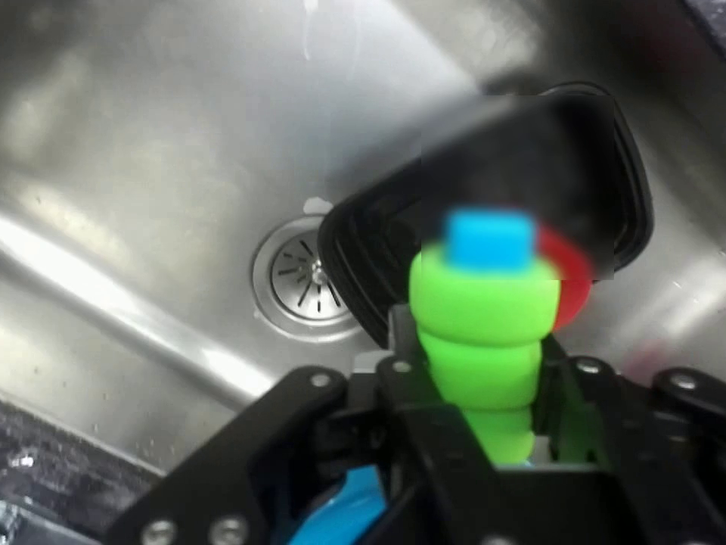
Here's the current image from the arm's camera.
the point at (19,227) observed depth: 40 centimetres
the point at (362,147) observed depth: 41 centimetres
closer: the point at (639,428) or the point at (147,101): The point at (639,428)
